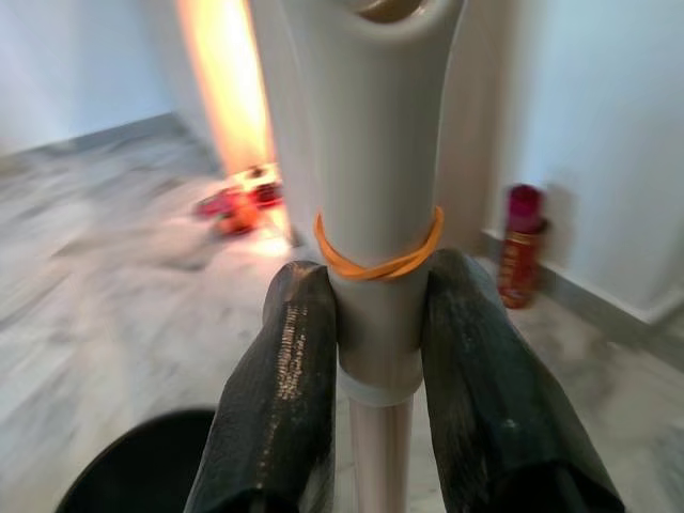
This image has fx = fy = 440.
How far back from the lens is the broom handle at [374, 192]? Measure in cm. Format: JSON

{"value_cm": 6.8}

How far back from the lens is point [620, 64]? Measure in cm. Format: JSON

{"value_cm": 81.6}

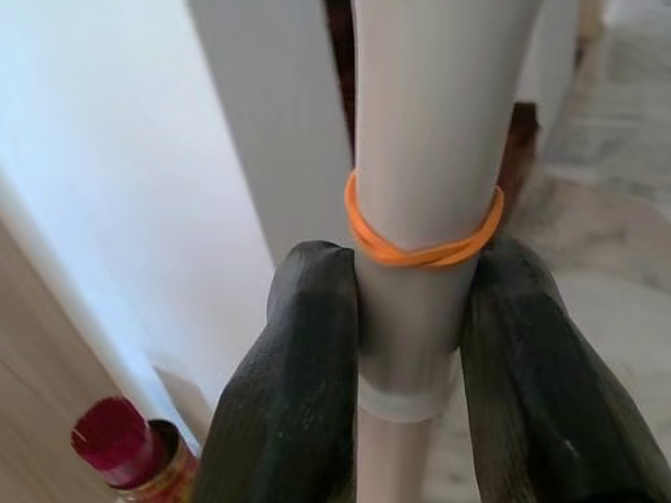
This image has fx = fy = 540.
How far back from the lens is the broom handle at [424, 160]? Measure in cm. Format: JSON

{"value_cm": 6.4}

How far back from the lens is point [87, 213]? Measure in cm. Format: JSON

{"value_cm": 56.8}

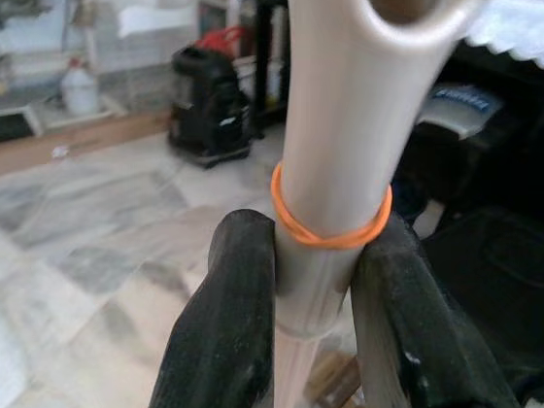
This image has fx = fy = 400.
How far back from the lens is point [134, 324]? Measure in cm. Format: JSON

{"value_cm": 101.6}

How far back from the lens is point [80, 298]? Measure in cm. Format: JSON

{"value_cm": 106.9}

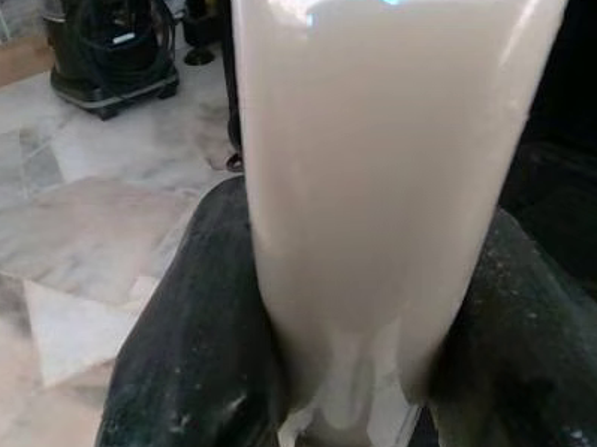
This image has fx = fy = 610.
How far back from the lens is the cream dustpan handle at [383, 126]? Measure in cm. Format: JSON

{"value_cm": 7.9}

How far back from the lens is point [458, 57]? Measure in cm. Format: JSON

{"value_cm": 7.4}

